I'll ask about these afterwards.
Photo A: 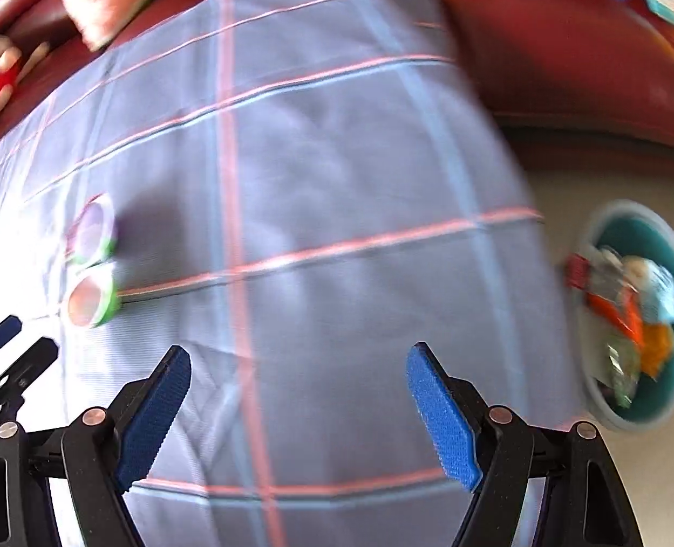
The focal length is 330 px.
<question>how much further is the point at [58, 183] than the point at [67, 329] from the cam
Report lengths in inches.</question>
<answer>2.1</answer>
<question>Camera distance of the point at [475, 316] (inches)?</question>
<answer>7.3</answer>
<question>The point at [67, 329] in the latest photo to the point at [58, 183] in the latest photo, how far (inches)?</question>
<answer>7.3</answer>
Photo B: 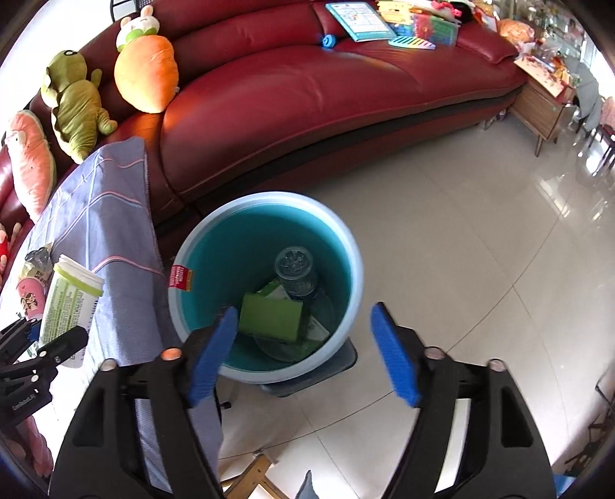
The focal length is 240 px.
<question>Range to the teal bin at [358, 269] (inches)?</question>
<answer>9.5</answer>
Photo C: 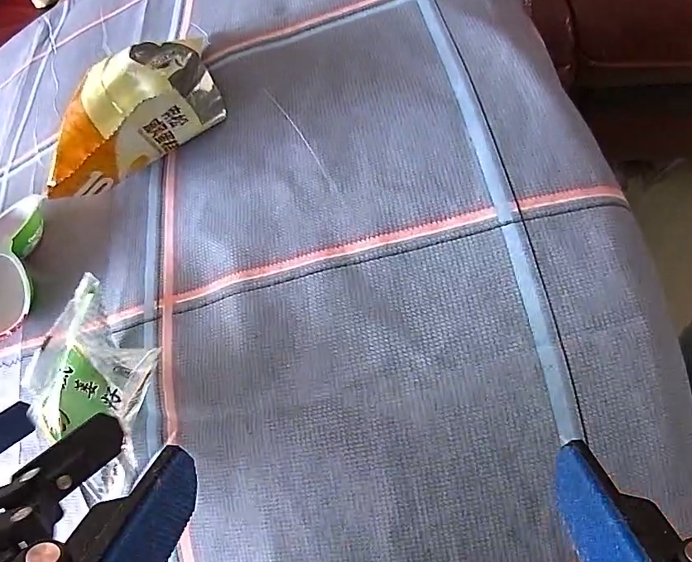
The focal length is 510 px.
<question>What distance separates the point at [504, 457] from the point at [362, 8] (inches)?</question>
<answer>10.1</answer>
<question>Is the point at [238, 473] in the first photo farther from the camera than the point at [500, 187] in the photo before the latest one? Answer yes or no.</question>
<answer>no</answer>
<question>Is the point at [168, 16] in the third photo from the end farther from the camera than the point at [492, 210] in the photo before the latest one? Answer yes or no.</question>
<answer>no</answer>
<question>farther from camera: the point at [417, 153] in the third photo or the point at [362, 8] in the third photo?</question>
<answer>point at [362, 8] in the third photo</answer>
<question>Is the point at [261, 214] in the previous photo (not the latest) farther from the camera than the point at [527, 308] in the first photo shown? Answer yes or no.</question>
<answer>yes</answer>
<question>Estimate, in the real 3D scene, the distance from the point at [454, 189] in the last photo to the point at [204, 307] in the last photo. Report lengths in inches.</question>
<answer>4.9</answer>
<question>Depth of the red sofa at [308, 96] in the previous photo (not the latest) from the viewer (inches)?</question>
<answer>18.0</answer>
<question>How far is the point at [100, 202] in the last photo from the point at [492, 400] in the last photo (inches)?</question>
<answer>9.8</answer>
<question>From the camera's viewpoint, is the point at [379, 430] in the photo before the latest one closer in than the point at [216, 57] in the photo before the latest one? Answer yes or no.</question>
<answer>yes</answer>
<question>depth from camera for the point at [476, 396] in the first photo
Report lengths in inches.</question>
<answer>3.3</answer>
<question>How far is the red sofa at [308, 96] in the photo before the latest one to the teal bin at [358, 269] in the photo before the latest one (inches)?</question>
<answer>16.8</answer>
